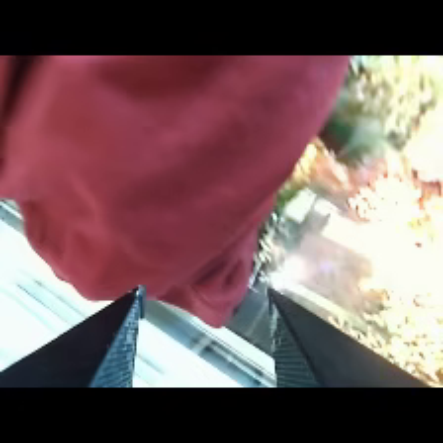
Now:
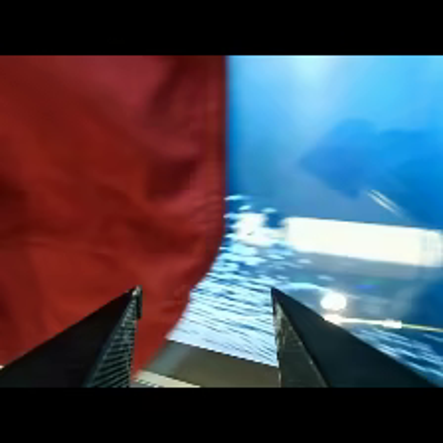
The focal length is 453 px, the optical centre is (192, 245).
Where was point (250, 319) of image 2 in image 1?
out of view
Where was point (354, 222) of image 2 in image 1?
out of view
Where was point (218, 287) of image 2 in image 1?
out of view
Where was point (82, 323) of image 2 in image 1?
on the gripper
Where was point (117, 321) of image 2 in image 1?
on the gripper
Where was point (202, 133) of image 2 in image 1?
out of view
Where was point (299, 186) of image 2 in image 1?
out of view
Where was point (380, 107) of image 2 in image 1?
out of view
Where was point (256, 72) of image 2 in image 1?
out of view
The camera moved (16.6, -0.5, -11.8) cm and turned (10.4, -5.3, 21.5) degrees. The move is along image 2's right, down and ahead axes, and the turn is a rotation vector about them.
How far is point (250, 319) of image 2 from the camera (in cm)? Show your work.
Same point in image 1: out of view, so can't triangulate
Depth by eye ≈ 27.1 cm
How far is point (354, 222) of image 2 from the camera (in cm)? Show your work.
Same point in image 1: out of view, so can't triangulate
Depth by eye ≈ 22.1 cm
